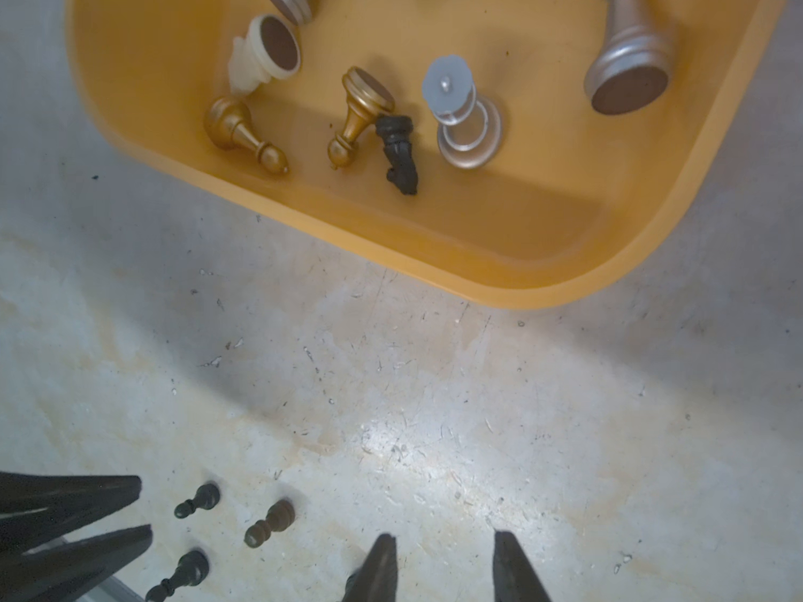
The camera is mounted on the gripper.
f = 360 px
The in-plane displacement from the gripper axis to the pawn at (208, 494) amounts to 15.5 cm left and 10.4 cm down.
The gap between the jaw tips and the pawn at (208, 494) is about 21.2 cm.
